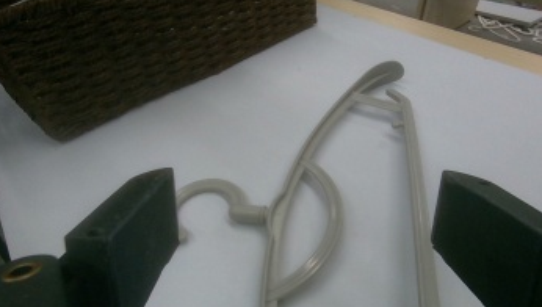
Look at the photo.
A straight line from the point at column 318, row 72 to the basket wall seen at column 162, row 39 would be 176 millimetres long.
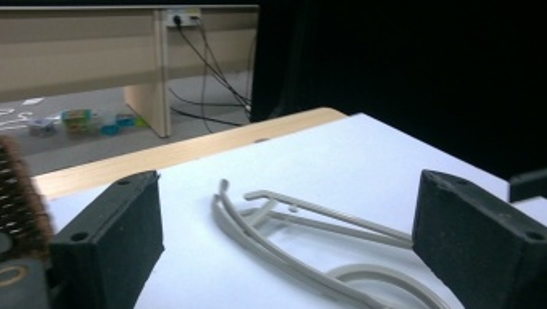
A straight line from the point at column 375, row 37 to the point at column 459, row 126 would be 412 millimetres long.
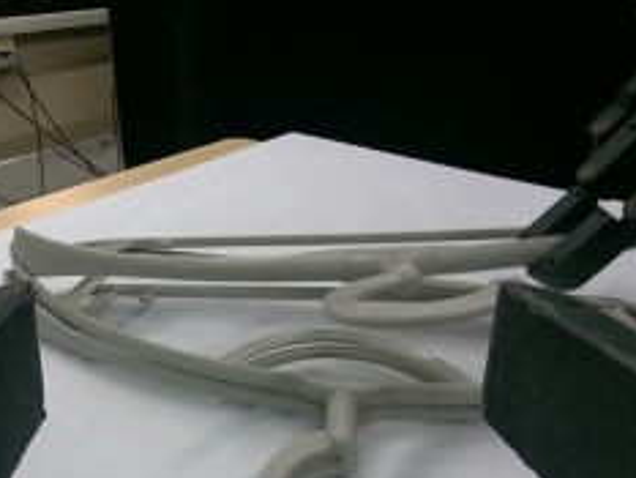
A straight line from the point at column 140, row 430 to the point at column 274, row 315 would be 121 millimetres long.
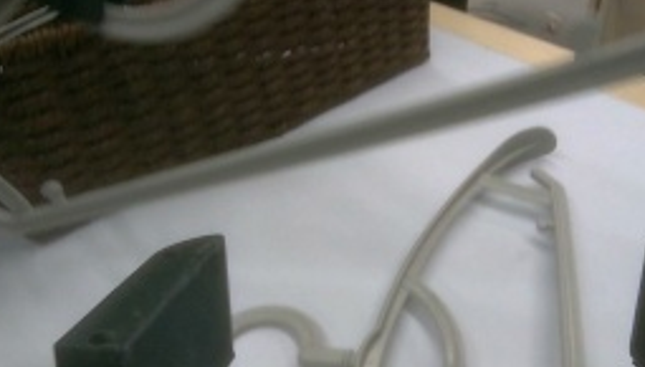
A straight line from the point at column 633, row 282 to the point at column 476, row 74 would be 268 millimetres long.
